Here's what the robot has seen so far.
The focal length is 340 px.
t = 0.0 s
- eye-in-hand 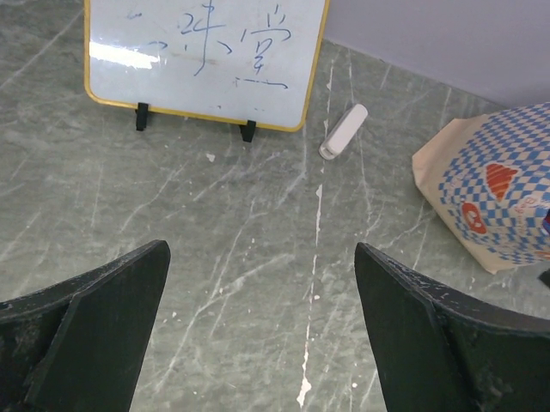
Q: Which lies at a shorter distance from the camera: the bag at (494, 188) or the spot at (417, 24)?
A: bag at (494, 188)
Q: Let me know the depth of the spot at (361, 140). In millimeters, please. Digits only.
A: 587
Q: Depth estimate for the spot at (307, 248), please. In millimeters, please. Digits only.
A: 514
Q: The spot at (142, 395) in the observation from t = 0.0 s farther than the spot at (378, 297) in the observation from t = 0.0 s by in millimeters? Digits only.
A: 284
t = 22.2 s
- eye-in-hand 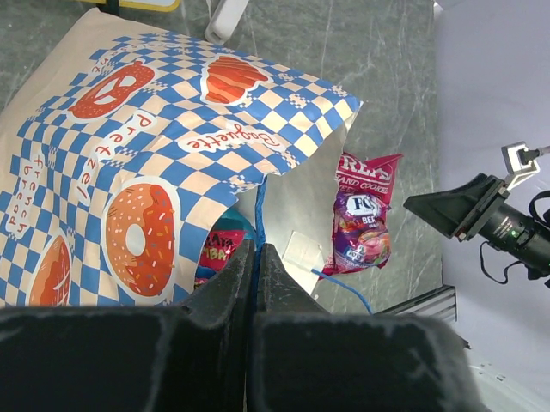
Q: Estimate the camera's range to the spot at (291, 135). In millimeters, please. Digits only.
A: 213
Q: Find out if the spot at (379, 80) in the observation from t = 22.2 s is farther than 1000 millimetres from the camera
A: no
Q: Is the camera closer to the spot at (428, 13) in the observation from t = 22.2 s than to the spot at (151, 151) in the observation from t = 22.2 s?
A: no
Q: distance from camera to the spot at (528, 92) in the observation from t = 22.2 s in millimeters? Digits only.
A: 707
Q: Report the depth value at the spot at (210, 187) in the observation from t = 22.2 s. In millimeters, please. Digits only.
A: 162
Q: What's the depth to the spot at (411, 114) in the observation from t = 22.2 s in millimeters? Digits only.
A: 759
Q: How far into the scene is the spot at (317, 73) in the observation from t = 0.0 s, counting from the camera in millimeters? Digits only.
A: 582
